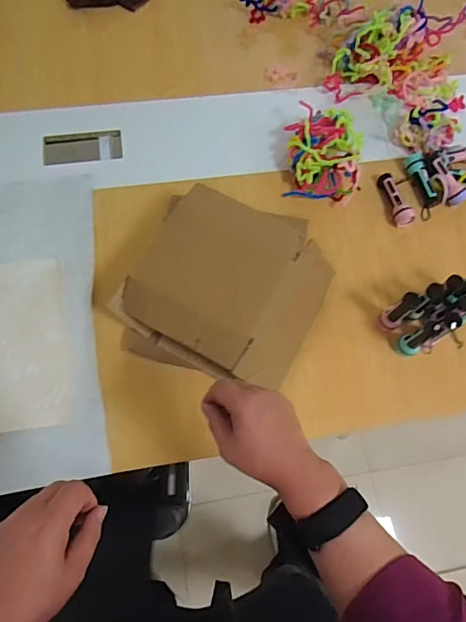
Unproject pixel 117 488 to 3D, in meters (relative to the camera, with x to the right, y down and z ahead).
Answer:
(-0.228, 0.349, 0.876)

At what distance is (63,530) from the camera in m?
0.37

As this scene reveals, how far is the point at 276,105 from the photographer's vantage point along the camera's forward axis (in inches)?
36.10

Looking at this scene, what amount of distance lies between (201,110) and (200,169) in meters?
0.12

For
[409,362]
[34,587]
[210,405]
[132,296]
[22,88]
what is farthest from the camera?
[22,88]

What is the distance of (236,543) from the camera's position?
49.61 inches

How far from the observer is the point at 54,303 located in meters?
0.74

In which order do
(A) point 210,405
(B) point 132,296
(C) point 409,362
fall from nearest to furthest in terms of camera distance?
1. (A) point 210,405
2. (B) point 132,296
3. (C) point 409,362

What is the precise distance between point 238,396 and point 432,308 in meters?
0.44

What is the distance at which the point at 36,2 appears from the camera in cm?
99.3

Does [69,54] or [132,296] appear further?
[69,54]

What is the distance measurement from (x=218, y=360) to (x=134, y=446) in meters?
0.19

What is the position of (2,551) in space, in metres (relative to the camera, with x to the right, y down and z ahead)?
(-0.189, 0.197, 0.365)

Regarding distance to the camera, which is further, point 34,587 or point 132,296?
point 132,296

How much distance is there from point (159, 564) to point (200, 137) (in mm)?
1120

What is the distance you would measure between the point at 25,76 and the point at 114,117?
25.0 centimetres

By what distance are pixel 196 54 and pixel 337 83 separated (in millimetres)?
326

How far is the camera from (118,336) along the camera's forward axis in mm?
725

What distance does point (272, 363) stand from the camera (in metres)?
0.68

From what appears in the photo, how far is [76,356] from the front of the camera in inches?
27.97

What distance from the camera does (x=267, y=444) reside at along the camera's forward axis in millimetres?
425

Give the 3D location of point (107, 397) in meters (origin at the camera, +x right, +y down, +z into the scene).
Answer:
(-0.196, 0.135, 0.693)

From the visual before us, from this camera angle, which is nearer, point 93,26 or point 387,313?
point 387,313
